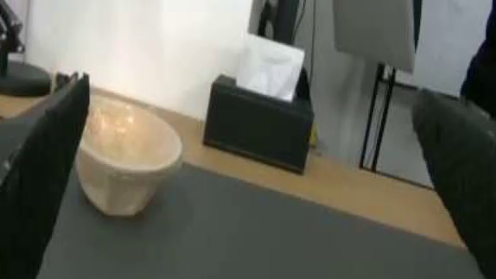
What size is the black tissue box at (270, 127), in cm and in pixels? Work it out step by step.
Actual size ≈ 19.0 cm
Edge pixels: (208, 108), (309, 139)
Apparent size = √((309 - 208)² + (139 - 108)²) = 106 px
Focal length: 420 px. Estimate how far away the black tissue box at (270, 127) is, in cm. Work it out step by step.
Depth = focal length × actual size / apparent size = 420 × 19.0 / 106 = 75.3 cm
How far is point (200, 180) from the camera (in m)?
0.64
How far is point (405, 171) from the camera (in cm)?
285.5
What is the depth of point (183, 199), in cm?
57.9
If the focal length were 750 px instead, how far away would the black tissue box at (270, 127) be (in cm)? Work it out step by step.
Depth = focal length × actual size / apparent size = 750 × 19.0 / 106 = 134.4 cm
